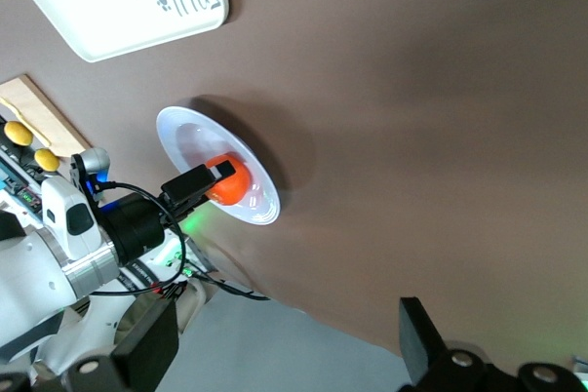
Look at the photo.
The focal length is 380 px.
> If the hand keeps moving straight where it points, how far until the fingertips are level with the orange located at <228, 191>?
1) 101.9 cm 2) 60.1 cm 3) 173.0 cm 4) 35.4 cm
4
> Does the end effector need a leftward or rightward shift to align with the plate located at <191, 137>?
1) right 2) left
2
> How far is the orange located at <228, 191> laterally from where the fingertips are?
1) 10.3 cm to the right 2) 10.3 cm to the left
2
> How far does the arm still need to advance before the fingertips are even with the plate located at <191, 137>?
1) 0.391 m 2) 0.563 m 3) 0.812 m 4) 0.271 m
1
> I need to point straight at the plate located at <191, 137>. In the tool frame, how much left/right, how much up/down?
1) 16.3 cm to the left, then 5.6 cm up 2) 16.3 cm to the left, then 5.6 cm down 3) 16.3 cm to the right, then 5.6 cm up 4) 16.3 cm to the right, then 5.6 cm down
1
